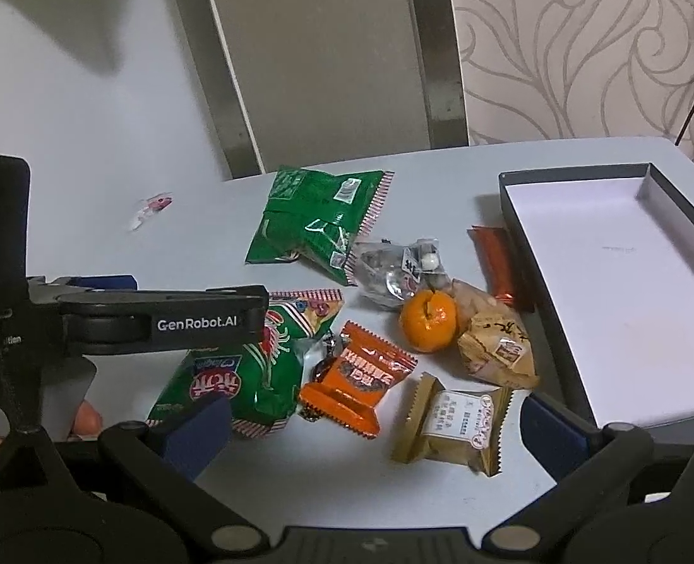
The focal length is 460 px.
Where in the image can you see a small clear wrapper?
(149, 206)

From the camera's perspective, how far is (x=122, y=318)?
16.1 centimetres

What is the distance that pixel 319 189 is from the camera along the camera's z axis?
431 mm

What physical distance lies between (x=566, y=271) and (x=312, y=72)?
18.27 inches

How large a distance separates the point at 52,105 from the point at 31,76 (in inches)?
2.45

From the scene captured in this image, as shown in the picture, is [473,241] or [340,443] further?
[473,241]

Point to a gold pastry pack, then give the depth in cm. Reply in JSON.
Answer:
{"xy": [454, 429], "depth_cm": 25.5}

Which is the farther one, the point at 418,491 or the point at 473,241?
the point at 473,241

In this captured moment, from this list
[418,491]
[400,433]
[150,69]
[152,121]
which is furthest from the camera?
[152,121]

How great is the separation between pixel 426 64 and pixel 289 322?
0.457 meters

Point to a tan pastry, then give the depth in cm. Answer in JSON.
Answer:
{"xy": [497, 352], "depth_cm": 28.1}

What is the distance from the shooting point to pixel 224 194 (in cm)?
64.7

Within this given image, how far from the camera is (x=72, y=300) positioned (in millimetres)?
158

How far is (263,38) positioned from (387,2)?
0.185 metres

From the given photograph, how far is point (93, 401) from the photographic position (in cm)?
37.8

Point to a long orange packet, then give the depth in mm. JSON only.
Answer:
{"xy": [495, 264], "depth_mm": 386}

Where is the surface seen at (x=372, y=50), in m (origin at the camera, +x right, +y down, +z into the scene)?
(0.033, -0.323, 0.607)

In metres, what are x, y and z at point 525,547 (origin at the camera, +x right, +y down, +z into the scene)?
(0.023, 0.035, 0.052)

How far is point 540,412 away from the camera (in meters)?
0.113

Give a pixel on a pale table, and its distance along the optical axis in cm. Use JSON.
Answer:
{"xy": [441, 498], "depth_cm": 25.1}

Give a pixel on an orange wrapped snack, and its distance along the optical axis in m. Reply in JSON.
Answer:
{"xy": [358, 384], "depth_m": 0.300}

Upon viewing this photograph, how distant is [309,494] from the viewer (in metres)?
0.270

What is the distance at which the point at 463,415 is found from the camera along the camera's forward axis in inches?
10.23
